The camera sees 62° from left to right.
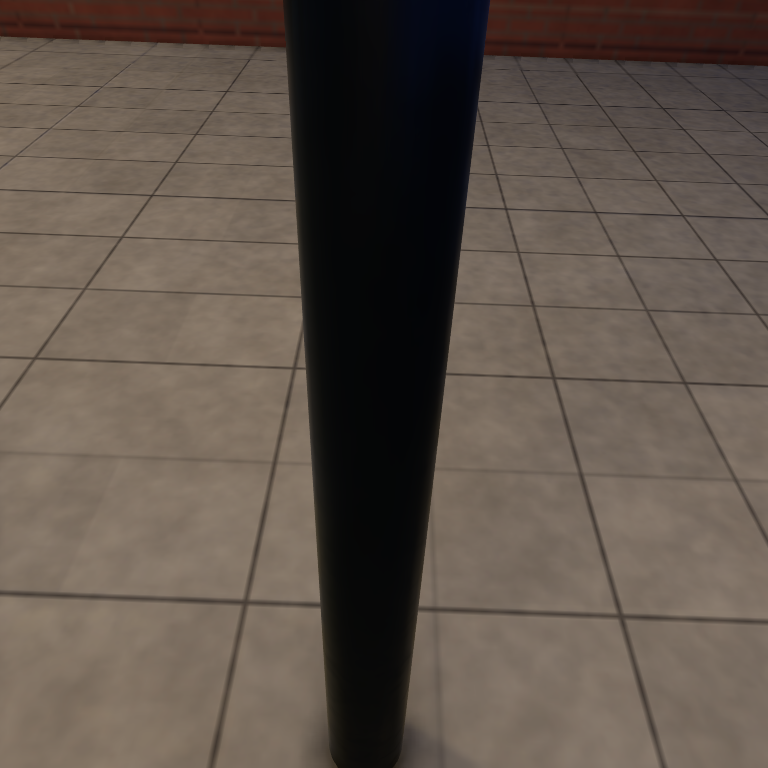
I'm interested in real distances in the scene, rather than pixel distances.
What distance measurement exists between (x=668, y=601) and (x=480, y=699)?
14.34 inches

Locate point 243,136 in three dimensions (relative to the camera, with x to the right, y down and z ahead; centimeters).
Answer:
(-57.6, -101.4, 263.4)

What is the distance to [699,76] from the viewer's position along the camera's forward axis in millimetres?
3568

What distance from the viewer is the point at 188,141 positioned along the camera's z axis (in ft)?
8.439

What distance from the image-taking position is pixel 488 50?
12.364 ft

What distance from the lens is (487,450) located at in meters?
1.301

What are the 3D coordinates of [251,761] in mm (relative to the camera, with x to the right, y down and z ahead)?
(-175, 498, 849)

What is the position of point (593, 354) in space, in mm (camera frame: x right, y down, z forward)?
(508, -72, 1560)

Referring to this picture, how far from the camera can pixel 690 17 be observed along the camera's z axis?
3.636 meters

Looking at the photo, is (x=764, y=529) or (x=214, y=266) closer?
(x=764, y=529)

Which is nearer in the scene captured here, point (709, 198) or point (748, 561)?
point (748, 561)

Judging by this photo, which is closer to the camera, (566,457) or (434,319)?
(434,319)

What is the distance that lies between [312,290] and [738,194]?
2.441 metres

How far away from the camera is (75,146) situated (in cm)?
249.5

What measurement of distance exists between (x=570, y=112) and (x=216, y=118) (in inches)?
63.70

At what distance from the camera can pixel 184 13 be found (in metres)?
3.682

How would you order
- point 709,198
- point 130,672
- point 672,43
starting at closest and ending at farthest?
1. point 130,672
2. point 709,198
3. point 672,43

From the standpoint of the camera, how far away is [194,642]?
972 mm

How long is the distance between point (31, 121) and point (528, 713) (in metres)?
2.912

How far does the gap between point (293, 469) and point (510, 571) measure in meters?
0.447

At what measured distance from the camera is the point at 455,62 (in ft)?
0.965

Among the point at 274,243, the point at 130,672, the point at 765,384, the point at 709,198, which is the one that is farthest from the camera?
the point at 709,198

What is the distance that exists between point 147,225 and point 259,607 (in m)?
1.411
